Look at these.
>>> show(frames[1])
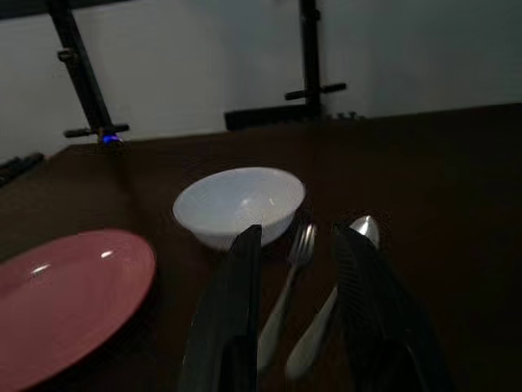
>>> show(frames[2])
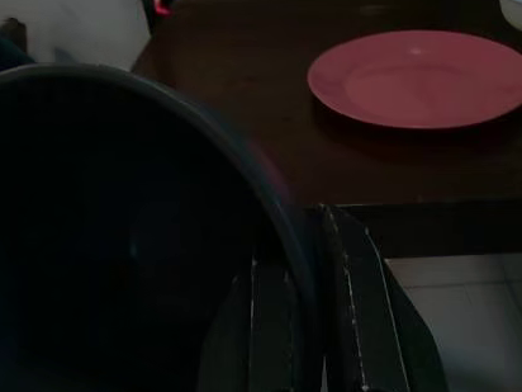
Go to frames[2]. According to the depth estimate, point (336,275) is 3.2 inches from the camera.
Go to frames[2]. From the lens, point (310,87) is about 17.5 inches away.
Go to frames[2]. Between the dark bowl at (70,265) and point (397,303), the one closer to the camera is point (397,303).
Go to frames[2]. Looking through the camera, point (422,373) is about 2.7 inches away.
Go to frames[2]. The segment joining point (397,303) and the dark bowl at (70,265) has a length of 4.0 inches.
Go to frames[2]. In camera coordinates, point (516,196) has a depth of 12.8 inches.
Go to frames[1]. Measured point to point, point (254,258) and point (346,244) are 1.1 inches apart.
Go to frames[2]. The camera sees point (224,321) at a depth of 3.0 inches.
